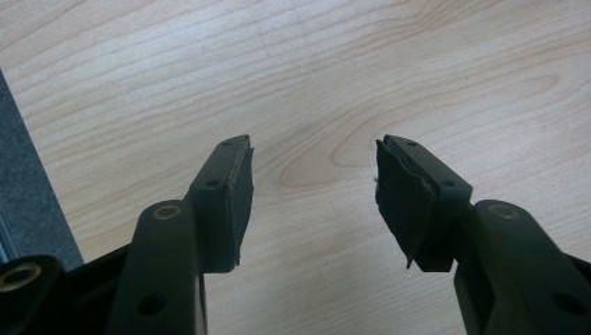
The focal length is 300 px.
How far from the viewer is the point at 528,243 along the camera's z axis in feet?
0.206

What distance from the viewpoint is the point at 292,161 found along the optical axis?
0.162 m

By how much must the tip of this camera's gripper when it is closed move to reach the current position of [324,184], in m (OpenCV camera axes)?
(0.010, 0.014, 0.055)

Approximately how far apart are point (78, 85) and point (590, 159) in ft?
0.908

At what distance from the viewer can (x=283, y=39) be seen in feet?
0.523

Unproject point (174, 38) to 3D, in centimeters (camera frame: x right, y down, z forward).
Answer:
(-6.4, -6.9, 16.0)

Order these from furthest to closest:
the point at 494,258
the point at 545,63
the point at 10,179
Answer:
the point at 10,179 → the point at 545,63 → the point at 494,258

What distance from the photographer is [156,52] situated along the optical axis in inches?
6.32

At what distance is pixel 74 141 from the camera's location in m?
0.163

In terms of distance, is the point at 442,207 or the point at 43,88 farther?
the point at 43,88

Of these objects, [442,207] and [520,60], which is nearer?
[442,207]

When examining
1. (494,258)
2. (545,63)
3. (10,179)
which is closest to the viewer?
(494,258)

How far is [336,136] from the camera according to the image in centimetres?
16.1

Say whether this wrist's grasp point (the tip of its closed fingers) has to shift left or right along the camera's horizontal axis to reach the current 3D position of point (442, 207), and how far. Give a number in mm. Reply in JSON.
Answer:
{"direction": "right", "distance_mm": 33}

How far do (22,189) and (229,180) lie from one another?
95.4 cm

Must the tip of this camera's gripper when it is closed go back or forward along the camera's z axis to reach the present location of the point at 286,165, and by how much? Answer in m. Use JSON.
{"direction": "forward", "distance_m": 0.055}

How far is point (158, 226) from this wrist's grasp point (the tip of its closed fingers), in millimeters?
55

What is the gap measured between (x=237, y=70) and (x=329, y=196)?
0.272ft

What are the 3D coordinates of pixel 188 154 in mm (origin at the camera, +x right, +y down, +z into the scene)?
(-57, -7, 163)

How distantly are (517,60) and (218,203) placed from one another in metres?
0.172

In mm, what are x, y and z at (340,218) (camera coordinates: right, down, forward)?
(24, 27, 163)

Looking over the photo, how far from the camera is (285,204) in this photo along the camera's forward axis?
16.3cm

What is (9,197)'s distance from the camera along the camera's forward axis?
0.761m

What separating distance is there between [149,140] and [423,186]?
0.141 meters

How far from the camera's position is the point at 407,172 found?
0.296ft

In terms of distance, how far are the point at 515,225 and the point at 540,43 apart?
0.143m

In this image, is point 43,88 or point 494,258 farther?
point 43,88
